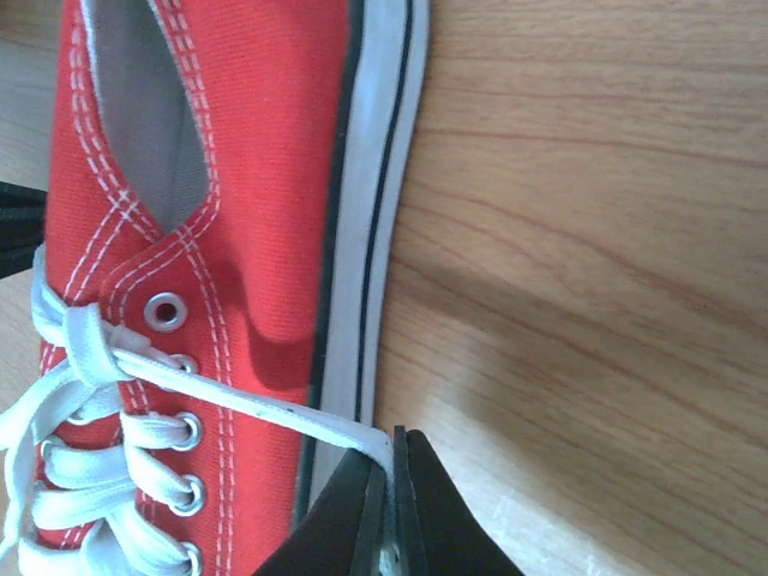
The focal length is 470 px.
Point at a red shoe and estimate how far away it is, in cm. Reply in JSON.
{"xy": [233, 132], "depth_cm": 9.8}
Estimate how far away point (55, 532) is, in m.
0.116
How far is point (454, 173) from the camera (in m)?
0.114
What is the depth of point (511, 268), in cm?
10.8
